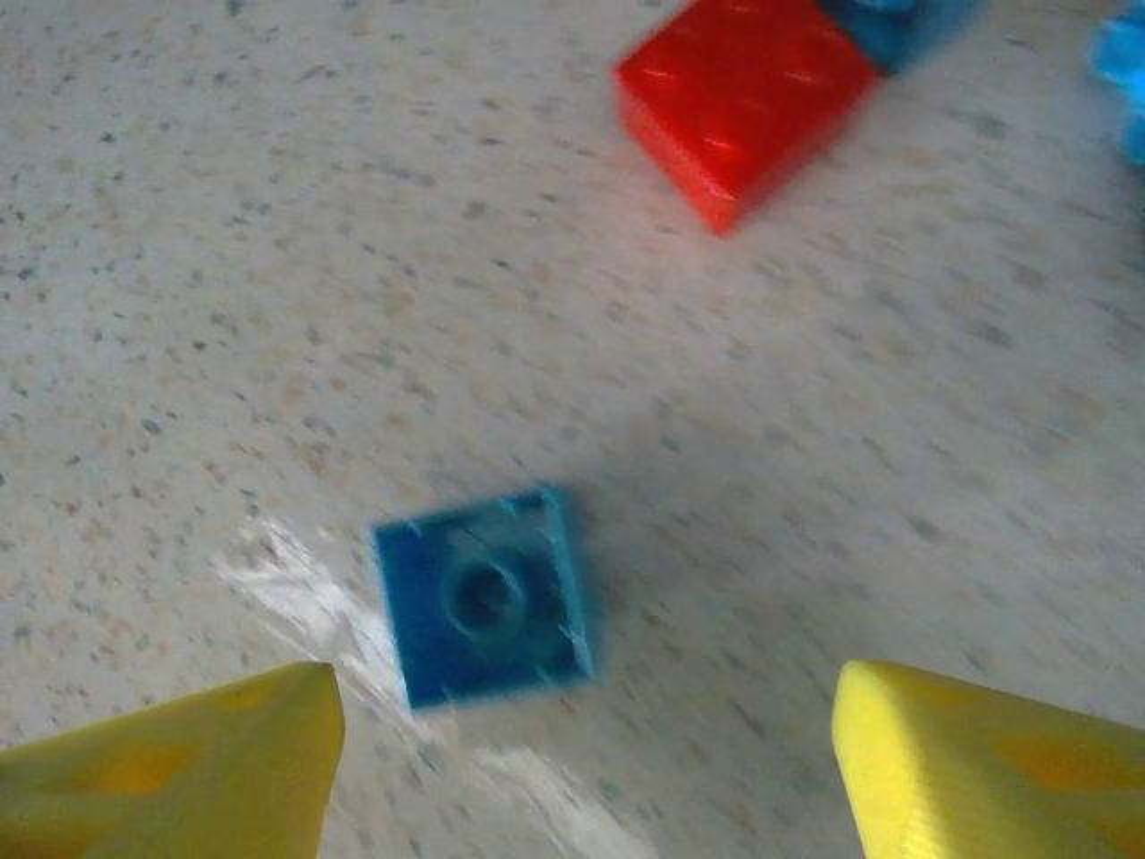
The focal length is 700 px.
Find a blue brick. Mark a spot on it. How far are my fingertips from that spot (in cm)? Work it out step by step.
Where the fingertips would meet: pixel (585, 696), depth ≈ 9.3 cm
Blue brick: pixel (487, 577), depth ≈ 11.8 cm
Ahead = object depth − fingertip depth = 11.8 − 9.3 = 2.5 cm
Right of the fingertips ≈ -1.6 cm
Down from the fingertips ≈ -1.1 cm
Total distance = √(ahead² + right² + down²) = √(2.5² + (-1.6)² + (-1.1)²) = 3.2 cm
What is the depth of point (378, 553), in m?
0.12
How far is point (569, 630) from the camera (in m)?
0.12
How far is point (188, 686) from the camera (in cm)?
14.3
